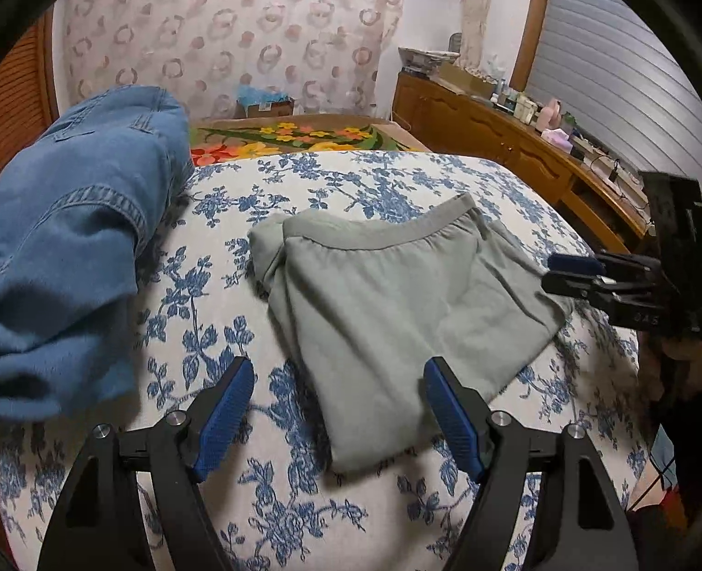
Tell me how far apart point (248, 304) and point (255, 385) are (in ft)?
0.165

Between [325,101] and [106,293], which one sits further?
[325,101]

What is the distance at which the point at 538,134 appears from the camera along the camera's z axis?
1119 mm

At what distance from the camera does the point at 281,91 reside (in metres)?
1.541

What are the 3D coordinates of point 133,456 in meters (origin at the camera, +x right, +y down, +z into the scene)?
(-0.063, 0.049, 0.052)

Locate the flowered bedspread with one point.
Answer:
(390, 179)

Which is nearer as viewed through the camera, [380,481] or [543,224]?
[380,481]

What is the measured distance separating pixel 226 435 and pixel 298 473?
0.047m

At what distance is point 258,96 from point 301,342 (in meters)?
1.857

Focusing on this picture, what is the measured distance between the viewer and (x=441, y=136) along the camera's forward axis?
5.235ft

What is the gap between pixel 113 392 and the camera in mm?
86

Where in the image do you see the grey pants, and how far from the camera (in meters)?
(400, 313), 0.142 meters

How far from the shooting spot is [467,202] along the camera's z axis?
8.85 inches

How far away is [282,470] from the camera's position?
0.345 ft

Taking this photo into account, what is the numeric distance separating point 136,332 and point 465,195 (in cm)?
27.0

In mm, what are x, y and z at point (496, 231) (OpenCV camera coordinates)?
(133, -49, 231)

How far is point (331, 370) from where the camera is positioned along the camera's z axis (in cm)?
11.6

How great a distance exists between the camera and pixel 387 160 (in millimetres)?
317

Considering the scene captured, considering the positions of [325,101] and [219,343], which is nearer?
[219,343]
